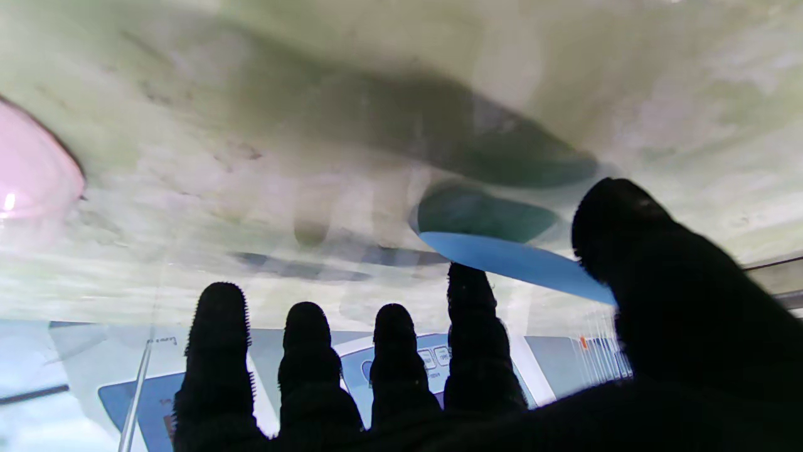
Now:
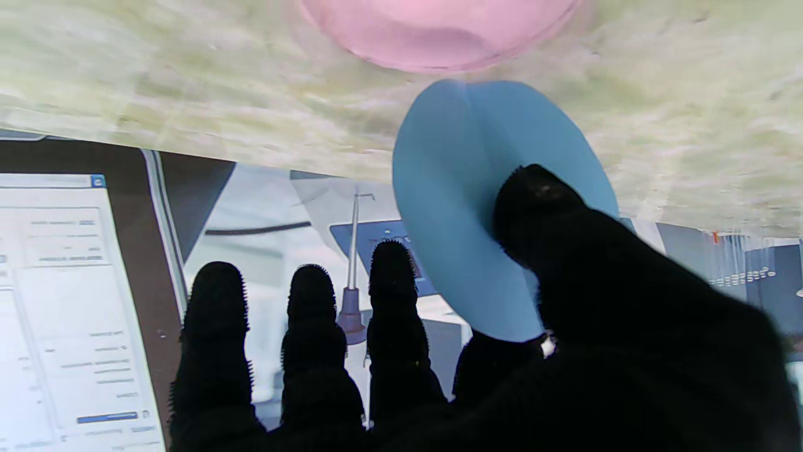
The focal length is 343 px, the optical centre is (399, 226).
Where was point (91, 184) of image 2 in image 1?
out of view
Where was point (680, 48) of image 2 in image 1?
[282, 188]
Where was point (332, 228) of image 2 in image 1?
[103, 391]
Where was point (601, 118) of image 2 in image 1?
[312, 259]
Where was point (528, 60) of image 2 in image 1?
[103, 202]
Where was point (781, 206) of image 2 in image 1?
[605, 316]
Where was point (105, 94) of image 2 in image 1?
out of view
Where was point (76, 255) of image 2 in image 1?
out of view
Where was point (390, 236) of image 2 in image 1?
hidden
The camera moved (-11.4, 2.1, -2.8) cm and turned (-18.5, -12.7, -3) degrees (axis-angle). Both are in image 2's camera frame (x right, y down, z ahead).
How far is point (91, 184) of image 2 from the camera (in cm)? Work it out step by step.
In image 1: out of view, so can't triangulate
Estimated depth ≈ 33.4 cm
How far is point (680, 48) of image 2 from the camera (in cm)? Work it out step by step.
In image 1: (282, 188)
Lens distortion: small
With the camera's turn undone = (282, 188) rotated by (18.5, 12.7, 3) degrees = (361, 68)
Parallax in x = 361 - 680 = -319 px
Pixels from centre = 361 - 399 = -38 px
Depth = (focal length · move right - pixels from centre · move ahead) / parallax = (343 · (-11.4) - (-38) · (-2.8)) / (-319) = (-3910.2 - 106.4) / (-319) = -4016.6 / (-319) = 12.6 cm
